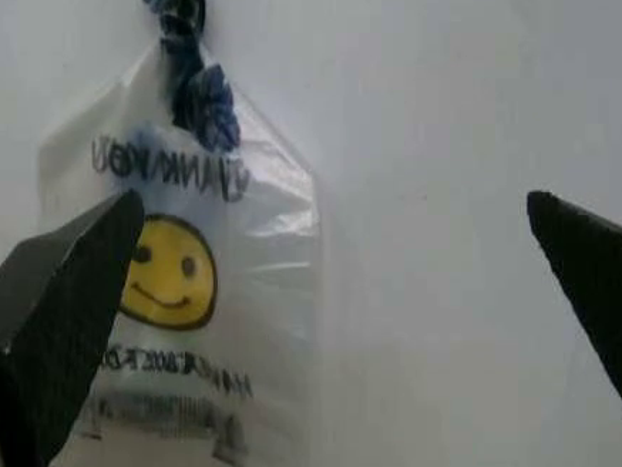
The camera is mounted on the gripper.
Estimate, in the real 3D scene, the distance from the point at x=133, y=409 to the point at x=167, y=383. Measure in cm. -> about 4.2 centimetres
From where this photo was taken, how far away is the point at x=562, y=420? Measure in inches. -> about 17.8 inches
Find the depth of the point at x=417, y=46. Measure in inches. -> about 16.8 inches
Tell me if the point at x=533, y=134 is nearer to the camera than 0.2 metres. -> no
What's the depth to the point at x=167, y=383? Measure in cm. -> about 46.2 centimetres
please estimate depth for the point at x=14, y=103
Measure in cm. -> about 45.6 centimetres
